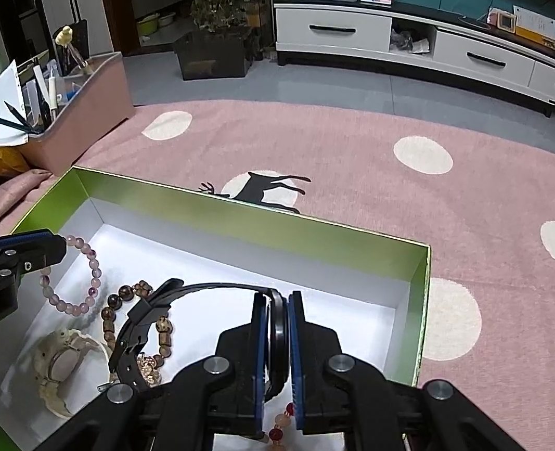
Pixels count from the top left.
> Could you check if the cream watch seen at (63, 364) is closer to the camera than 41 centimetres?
Yep.
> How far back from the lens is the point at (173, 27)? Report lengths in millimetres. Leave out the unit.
2667
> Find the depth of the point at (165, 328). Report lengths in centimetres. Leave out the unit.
20.3
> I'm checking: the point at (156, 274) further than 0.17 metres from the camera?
Yep.
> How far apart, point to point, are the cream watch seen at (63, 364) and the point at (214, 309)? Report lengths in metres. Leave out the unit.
0.120
